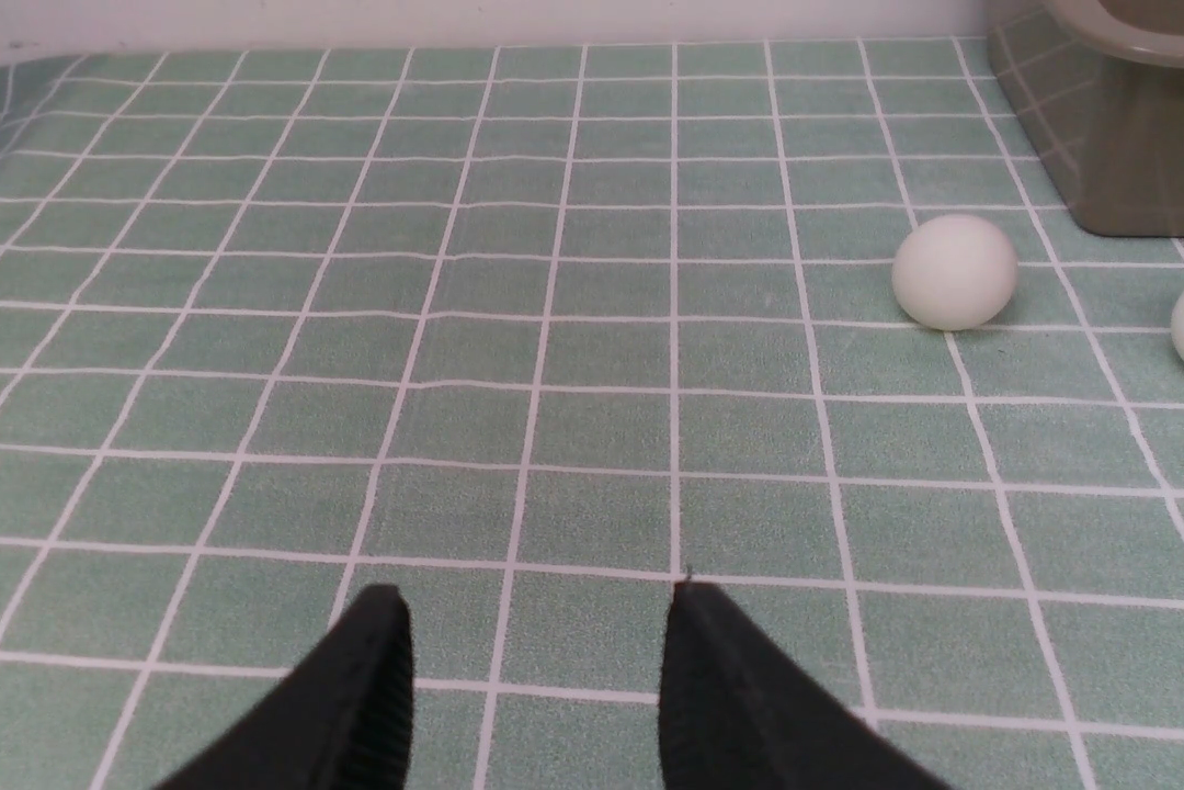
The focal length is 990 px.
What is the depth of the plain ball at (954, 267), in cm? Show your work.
Real span ≈ 4.0 cm
Edges: (954, 214), (954, 330)
Span in the image = 330 − 214 = 116 px
Depth = focal length × real span / span in the image = 990 × 4.0 / 116 = 34.1 cm
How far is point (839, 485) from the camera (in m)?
0.31
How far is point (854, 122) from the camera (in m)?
0.47
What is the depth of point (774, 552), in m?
0.29
